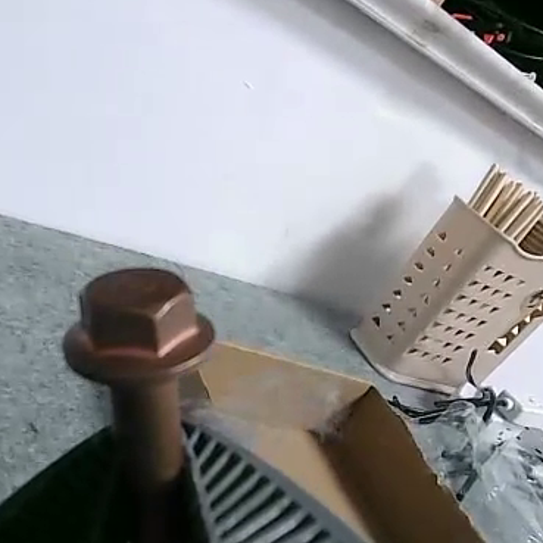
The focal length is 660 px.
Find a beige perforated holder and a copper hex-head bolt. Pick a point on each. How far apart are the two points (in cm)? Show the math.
Beige perforated holder: pixel (471, 292), depth ≈ 53.9 cm
Copper hex-head bolt: pixel (140, 334), depth ≈ 9.3 cm
Gap across the image ≈ 23.8 cm
Depth gap = 53.9 - 9.3 = 44.6 cm
Total distance = sqrt(gap across the image^2 + depth gap^2) = sqrt(23.8^2 + 44.6^2) = 50.6 cm
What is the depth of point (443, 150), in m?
0.596
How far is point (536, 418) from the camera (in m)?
0.548
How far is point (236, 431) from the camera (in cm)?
39.1
